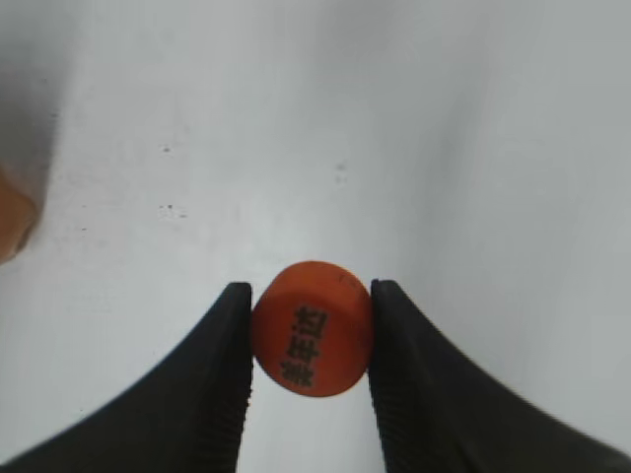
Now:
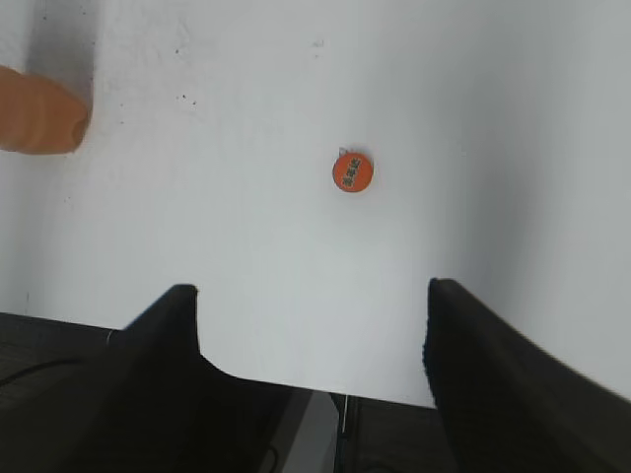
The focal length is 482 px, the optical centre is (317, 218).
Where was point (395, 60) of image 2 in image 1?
[430, 198]
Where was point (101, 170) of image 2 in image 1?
[52, 284]
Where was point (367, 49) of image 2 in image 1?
[399, 182]
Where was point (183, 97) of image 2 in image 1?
[169, 207]
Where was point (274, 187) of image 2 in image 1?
hidden
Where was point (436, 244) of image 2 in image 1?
hidden
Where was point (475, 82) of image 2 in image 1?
[513, 234]
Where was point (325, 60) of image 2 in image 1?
[350, 187]
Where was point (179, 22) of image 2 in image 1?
[172, 114]
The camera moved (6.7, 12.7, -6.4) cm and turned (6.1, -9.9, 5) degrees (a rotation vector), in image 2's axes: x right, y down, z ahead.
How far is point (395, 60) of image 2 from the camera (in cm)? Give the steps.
Match in image 1: (430, 198)
Lens distortion: small
Corrected for the turn = (430, 198) rotated by (-6.1, 9.9, -5) degrees = (522, 236)
Parallax in y = 236 − 60 = 176 px
Pixels from centre = 236 − 218 = 18 px
Depth = (focal length × move down − pixels from centre × move ahead) / parallax = (482 × 12.7 − 18 × (-6.4)) / 176 = (6121.4 − (-115.2)) / 176 = 6236.6 / 176 = 35.4 cm
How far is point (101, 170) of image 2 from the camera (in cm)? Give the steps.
Match in image 1: (52, 284)
Lens distortion: small
Corrected for the turn = (52, 284) rotated by (-6.1, 9.9, -5) degrees = (156, 349)
Parallax in y = 349 − 170 = 179 px
Pixels from centre = 349 − 218 = 131 px
Depth = (focal length × move down − pixels from centre × move ahead) / parallax = (482 × 12.7 − 131 × (-6.4)) / 179 = (6121.4 − (-838.4)) / 179 = 6959.8 / 179 = 38.9 cm
